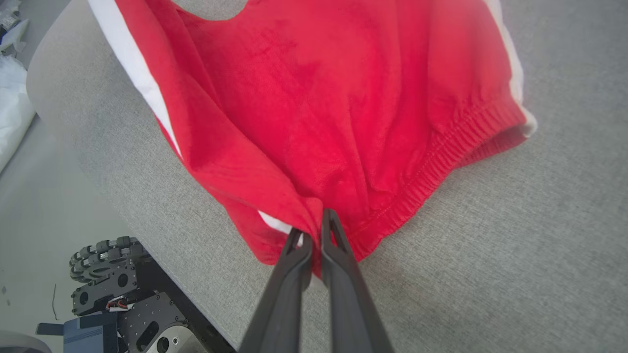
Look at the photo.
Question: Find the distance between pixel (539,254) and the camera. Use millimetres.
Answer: 124 millimetres

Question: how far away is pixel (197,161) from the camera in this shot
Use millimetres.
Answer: 118 millimetres

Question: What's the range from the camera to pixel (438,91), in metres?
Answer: 0.133 metres

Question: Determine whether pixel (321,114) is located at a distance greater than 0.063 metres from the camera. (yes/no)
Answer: yes

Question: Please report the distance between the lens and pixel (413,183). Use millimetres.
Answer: 134 millimetres

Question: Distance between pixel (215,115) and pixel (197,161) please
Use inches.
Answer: 1.3 inches

